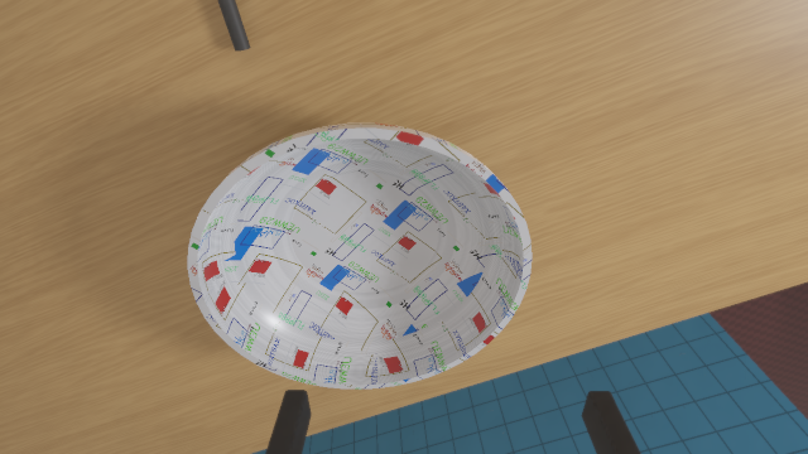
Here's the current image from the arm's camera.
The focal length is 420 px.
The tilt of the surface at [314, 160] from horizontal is 37 deg.
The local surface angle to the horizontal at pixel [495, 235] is 51 deg.
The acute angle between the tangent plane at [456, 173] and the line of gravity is 44 deg.
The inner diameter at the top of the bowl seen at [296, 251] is 16 centimetres.
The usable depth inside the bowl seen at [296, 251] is 4 centimetres.
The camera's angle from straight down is 35 deg.
